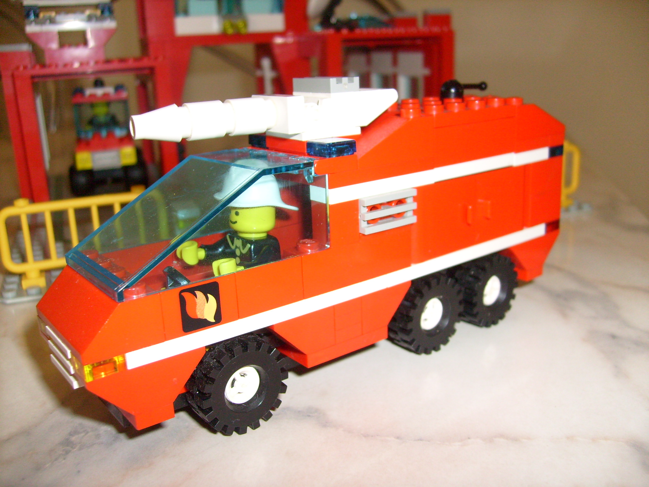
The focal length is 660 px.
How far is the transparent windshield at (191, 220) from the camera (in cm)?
13.9
